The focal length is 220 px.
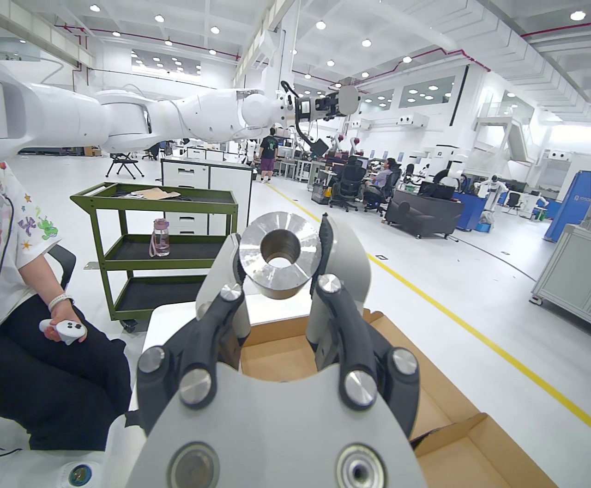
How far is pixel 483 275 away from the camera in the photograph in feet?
7.418

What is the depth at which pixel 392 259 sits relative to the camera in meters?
2.446

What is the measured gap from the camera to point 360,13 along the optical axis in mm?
3518

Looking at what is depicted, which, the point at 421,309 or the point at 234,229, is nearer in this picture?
the point at 234,229

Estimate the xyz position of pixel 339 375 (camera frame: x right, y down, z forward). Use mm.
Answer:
(15, 39, 60)

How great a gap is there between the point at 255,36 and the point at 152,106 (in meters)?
5.821

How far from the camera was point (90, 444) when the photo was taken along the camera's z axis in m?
0.481

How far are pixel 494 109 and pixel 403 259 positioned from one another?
4358mm

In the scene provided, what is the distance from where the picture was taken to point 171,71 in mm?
6183

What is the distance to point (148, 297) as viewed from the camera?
1.330 m

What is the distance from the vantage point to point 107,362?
60.4 centimetres

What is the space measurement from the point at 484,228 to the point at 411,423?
16.685 feet

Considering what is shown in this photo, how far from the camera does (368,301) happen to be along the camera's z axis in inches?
66.42

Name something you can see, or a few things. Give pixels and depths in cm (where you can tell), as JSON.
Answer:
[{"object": "green cart", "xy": [138, 265], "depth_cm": 109.3}, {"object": "metal bushing", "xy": [280, 253]}]

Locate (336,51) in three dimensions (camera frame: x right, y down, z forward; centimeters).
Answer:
(115.7, -428.9, 493.4)

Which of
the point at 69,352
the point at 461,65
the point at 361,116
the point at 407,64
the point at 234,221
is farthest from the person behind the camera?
the point at 361,116

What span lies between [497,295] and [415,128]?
488.0 centimetres

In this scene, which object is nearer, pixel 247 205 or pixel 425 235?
pixel 247 205
